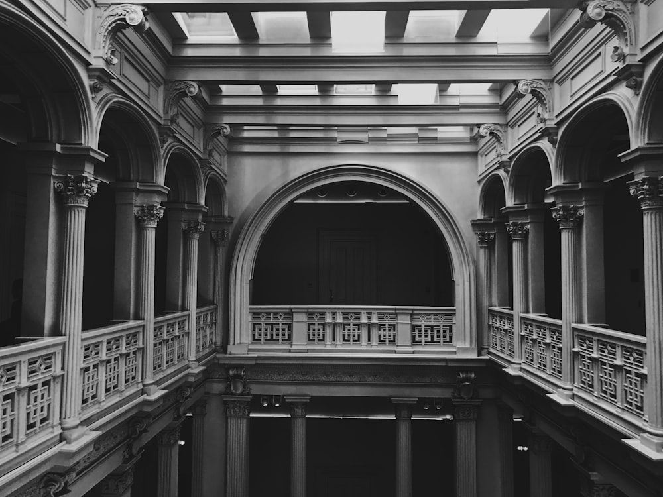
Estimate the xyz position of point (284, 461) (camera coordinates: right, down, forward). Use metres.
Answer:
(-1.27, 5.70, 13.73)

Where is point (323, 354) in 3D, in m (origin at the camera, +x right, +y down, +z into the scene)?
(-0.16, 2.08, 10.09)

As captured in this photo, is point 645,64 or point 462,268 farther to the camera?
point 462,268

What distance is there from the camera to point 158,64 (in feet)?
22.4

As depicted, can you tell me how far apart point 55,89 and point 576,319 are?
6.44 m

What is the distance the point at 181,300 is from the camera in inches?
338

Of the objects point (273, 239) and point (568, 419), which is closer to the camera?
point (568, 419)

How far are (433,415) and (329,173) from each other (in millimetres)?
7180

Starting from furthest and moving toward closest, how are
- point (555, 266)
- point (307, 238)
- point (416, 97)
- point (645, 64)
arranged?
point (307, 238) → point (555, 266) → point (416, 97) → point (645, 64)

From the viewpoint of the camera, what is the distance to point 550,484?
809 cm

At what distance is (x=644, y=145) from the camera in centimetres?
484

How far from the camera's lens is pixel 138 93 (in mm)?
6195

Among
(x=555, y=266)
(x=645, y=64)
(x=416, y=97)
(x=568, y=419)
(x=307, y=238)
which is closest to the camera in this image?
(x=645, y=64)

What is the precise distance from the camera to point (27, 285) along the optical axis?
470 centimetres

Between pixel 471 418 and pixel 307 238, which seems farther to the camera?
pixel 307 238

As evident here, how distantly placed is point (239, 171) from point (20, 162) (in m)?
4.04

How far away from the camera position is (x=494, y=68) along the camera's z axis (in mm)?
7148

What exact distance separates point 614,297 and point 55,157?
31.0 ft

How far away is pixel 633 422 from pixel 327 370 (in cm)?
611

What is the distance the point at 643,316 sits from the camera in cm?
914

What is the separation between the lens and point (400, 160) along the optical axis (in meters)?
10.7

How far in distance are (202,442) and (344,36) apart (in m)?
7.87

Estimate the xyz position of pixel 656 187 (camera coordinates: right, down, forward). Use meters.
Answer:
(3.05, -0.58, 4.84)
